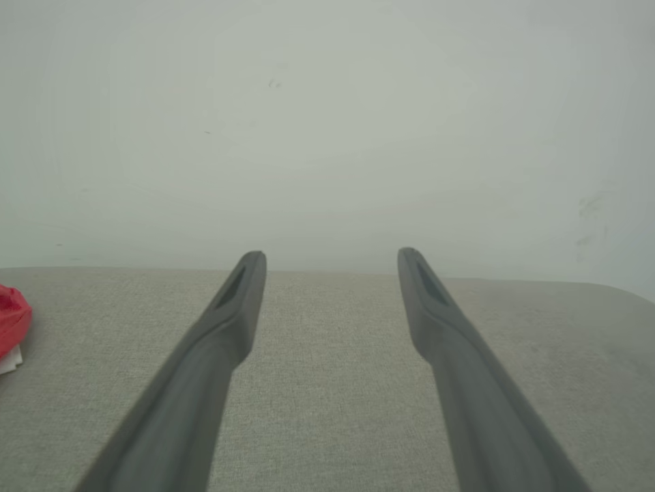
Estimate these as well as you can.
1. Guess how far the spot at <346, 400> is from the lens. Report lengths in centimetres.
28.4 centimeters.
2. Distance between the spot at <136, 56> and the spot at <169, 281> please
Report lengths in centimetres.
Looks like 36.2 centimeters.
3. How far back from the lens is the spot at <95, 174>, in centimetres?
That's 58.6 centimeters.
